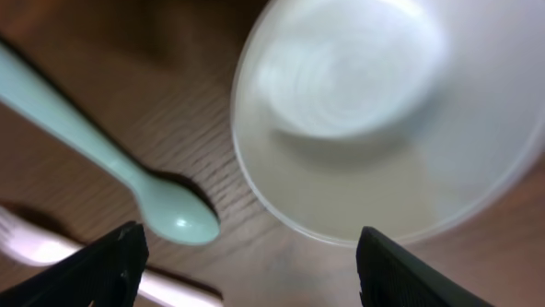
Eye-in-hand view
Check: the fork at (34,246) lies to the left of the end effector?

Yes.

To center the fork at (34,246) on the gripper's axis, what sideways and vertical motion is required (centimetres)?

Left 12.3 cm / down 5.6 cm.

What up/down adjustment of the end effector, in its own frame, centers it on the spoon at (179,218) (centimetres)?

Down 3.9 cm.

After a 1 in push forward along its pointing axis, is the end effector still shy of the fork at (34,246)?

Yes.

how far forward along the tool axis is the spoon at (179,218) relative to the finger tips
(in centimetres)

Roughly 6.4 cm.

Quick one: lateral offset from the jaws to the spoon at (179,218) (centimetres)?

Left 3.9 cm.

